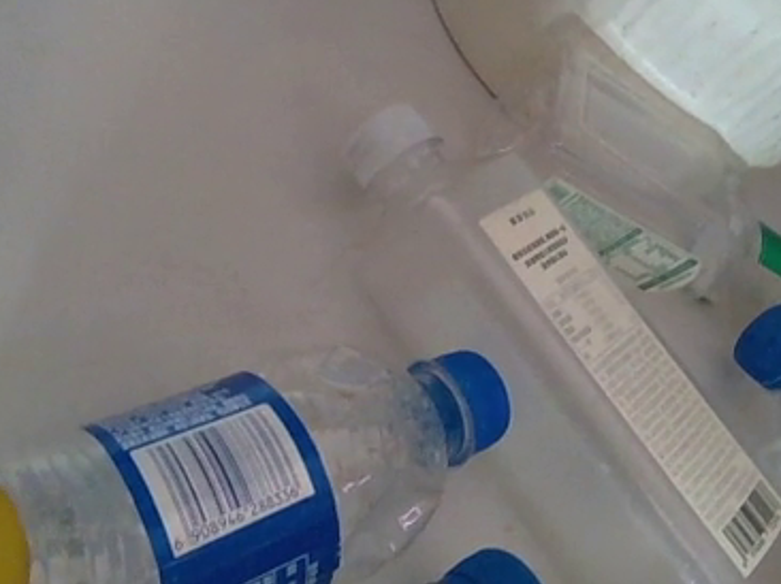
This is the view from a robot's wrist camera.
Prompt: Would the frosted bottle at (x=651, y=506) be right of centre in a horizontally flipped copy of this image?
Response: No.

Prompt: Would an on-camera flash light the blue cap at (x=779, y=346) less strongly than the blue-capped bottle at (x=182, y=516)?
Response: Yes.

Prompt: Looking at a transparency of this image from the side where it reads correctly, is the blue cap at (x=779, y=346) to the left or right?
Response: Right.

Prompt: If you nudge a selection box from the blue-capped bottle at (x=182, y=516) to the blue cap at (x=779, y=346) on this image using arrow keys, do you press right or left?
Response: Right.

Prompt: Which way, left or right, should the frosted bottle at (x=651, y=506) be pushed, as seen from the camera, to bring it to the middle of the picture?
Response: Left.

